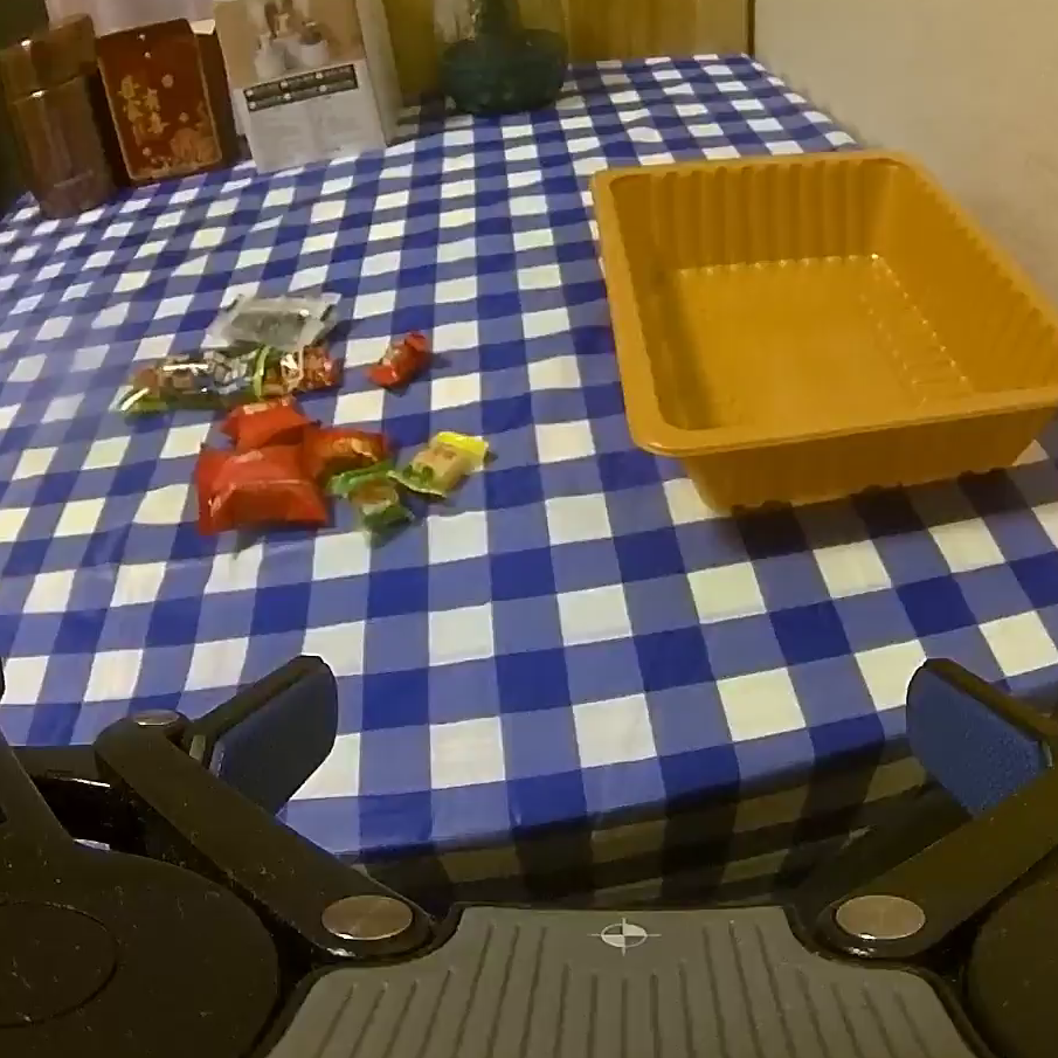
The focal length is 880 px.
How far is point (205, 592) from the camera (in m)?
0.373
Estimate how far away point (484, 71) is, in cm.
76.8
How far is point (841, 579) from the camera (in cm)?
35.6
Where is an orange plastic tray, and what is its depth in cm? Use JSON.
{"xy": [815, 319], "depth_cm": 50.4}
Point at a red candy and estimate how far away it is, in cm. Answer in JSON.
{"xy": [257, 488], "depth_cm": 38.9}
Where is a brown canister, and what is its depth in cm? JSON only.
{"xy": [49, 71], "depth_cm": 65.9}
